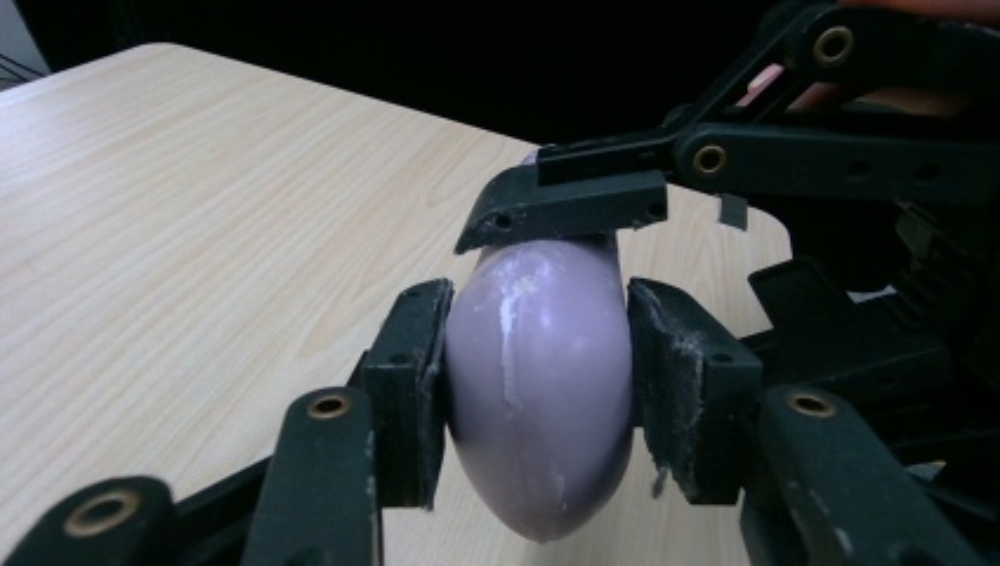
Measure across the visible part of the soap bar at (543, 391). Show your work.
Real size ≈ 2.7 cm
Opposite edges: (449, 391), (630, 391)
Size in pixels = 630 − 449 = 181 px
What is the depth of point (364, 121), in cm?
44.6
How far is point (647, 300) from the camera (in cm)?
9.2
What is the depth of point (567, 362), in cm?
6.8
